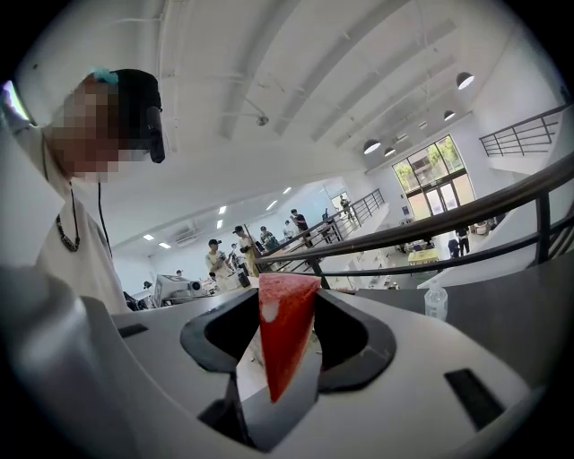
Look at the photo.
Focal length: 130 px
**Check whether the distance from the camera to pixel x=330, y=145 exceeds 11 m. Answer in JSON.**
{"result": false}

